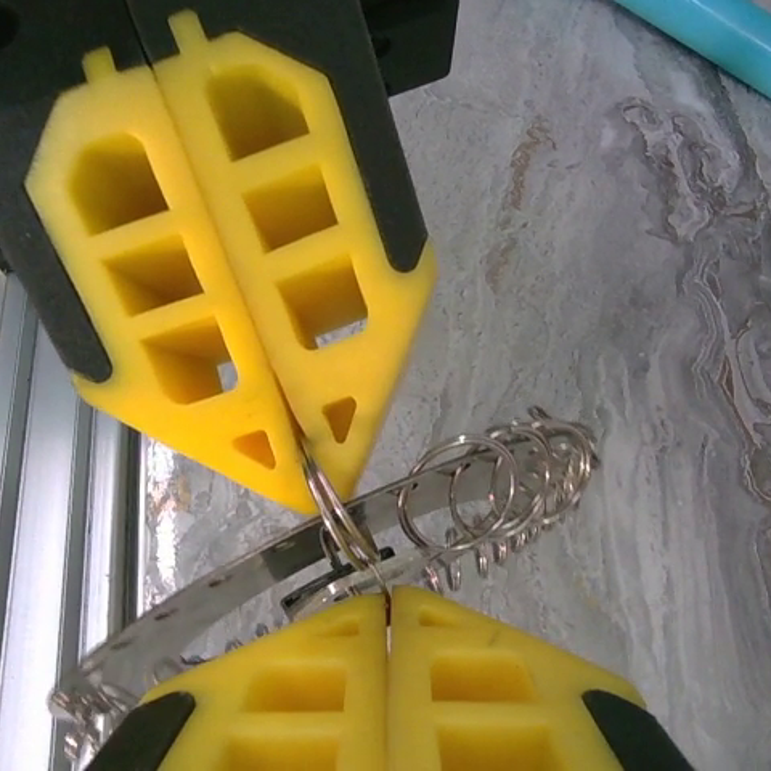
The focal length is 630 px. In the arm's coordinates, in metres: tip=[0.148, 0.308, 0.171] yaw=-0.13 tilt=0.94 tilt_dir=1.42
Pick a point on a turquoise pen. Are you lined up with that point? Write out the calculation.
Turquoise pen: pixel (734, 32)
Where the gripper would land, going straight down: (379, 685)
Error right in the picture ≈ 0.203 m
Error up in the picture ≈ 0.322 m
Picture right, in the arm's axes = (cos(yaw), sin(yaw)) = (cos(-0.13), sin(-0.13)) = (0.992, -0.130)
Picture up, in the arm's axes = (-sin(yaw), cos(yaw)) = (0.130, 0.992)
Move = error right · picture right + error up · picture up = 0.203 · (0.992, -0.130) + 0.322 · (0.130, 0.992) = (0.243, 0.293) m
Target = tip + move = (0.148, 0.308) + (0.243, 0.293) = (0.391, 0.601) m
Length of the move = √(0.243² + 0.293²) = 0.381 m
Lined up (within 0.02 m)? 0.381 ≥ 0.02, so no
